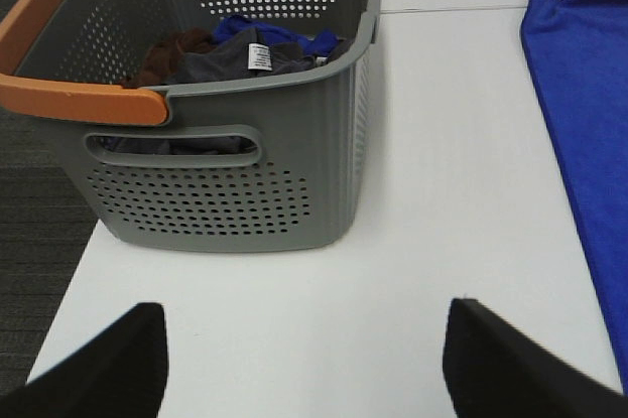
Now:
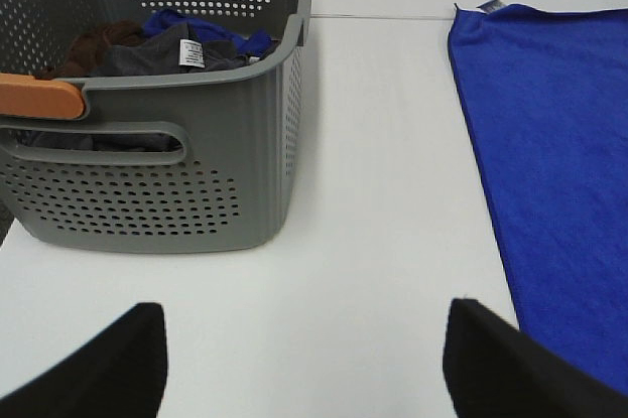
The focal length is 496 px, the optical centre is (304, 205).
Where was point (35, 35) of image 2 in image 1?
[115, 47]
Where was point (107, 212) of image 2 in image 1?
[184, 213]
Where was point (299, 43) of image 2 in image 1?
[372, 41]
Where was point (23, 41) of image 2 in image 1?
[104, 53]
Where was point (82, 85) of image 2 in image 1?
[165, 92]
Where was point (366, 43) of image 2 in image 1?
[433, 37]
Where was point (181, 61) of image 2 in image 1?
[250, 65]
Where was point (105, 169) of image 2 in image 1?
[184, 172]
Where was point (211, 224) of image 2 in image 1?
[282, 223]
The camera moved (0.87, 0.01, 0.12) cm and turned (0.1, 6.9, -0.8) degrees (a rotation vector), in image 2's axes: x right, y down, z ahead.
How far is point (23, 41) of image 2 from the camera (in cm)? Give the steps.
Match in image 1: (104, 53)
Lens distortion: small
With the camera's turn undone = (104, 53) rotated by (-0.1, -6.9, 0.8) degrees = (33, 42)
Disparity in x = 33 - 23 = 10 px
Pixels from centre = 33 - 304 = -271 px
Depth = (focal length × move right - pixels from centre × move ahead) / disparity = (496 × 0.87 - (-271) × 0.12) / 10 = (431.52 - (-32.52)) / 10 = 464.04 / 10 = 46.4 cm
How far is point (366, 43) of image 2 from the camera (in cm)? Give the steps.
Match in image 1: (433, 37)
Lens distortion: small
With the camera's turn undone = (433, 37) rotated by (-0.1, -6.9, 0.8) degrees = (373, 43)
Disparity in x = 373 - 366 = 7 px, too small to triangulate
Estimated depth ≈ 65.0 cm
